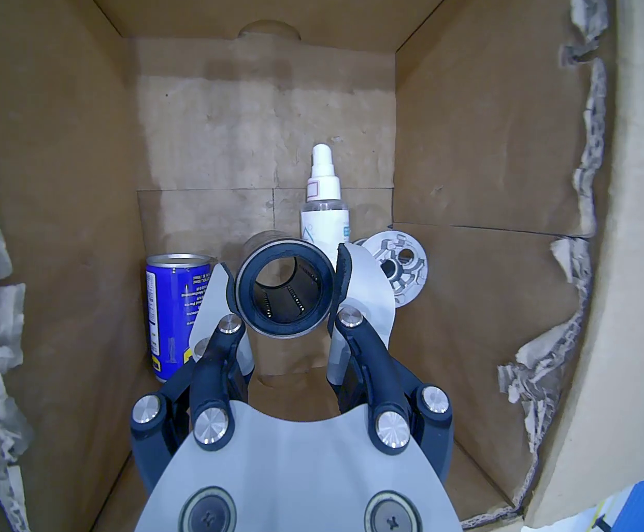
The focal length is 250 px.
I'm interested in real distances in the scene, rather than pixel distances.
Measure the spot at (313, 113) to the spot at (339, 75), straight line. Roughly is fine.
~0.04 m
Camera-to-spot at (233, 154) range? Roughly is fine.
0.20 m from the camera.
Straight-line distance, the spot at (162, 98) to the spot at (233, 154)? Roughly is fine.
That's roughly 0.07 m.
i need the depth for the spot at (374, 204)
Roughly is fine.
About 0.24 m from the camera.
